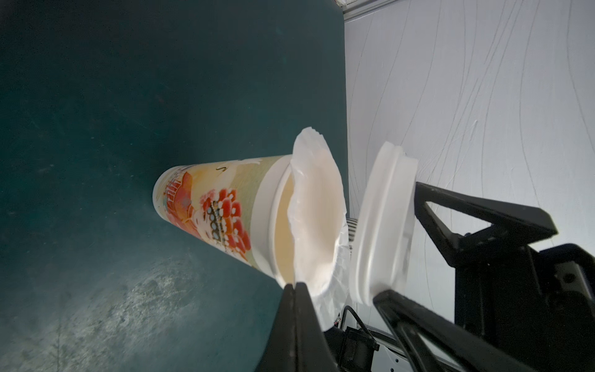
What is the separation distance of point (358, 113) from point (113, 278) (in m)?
0.630

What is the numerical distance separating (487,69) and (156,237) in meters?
0.697

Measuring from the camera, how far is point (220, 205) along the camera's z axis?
0.125 metres

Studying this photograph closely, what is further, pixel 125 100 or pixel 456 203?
pixel 125 100

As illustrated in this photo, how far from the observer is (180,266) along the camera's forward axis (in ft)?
0.760

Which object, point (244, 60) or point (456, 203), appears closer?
point (456, 203)

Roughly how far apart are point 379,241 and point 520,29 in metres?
0.640

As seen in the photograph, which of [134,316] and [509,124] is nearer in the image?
[134,316]

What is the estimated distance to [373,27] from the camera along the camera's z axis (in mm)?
571

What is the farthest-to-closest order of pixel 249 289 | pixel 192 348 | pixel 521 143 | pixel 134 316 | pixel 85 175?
pixel 521 143, pixel 249 289, pixel 192 348, pixel 134 316, pixel 85 175

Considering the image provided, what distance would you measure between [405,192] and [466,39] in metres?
0.600

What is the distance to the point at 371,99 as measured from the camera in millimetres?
606

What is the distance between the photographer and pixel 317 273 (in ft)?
0.371

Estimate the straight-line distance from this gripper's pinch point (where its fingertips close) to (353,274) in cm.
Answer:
3.0

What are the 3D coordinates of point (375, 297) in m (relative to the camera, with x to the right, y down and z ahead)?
(0.039, 0.052, 0.099)

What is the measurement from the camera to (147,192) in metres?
0.201

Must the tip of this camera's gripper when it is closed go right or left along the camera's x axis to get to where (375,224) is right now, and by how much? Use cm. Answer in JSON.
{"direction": "right", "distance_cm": 3.8}

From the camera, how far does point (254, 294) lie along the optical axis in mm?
329

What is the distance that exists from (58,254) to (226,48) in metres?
0.252

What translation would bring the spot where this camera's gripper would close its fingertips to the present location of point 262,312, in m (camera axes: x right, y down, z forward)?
(-0.054, 0.154, 0.251)

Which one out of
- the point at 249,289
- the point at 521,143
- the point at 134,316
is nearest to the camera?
the point at 134,316

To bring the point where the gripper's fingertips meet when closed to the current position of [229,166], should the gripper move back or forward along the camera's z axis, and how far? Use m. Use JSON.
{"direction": "forward", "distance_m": 0.049}

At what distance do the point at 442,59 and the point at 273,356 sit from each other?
66.5cm

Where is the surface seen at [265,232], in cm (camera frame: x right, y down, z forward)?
(-1.4, 2.3, 9.9)

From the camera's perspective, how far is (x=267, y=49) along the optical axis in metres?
0.322

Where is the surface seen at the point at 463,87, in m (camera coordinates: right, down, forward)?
(0.404, -0.210, 0.497)

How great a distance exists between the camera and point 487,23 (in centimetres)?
46.0
